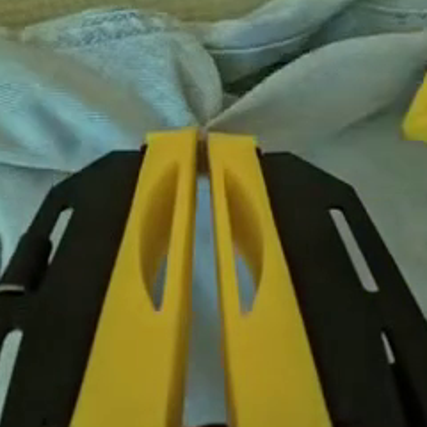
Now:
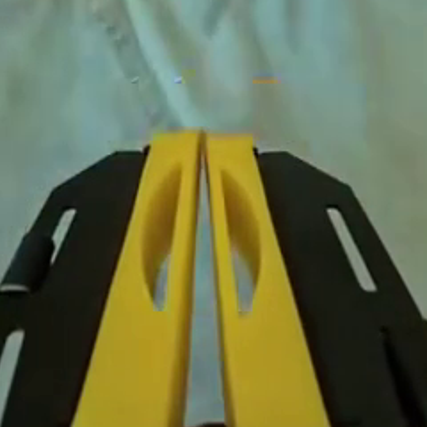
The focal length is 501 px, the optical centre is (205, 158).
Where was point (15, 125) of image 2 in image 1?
out of view
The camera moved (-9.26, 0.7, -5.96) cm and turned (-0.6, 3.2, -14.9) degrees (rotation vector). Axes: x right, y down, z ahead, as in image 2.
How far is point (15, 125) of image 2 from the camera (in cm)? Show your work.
In image 1: out of view, so can't triangulate
Depth ≈ 22.4 cm
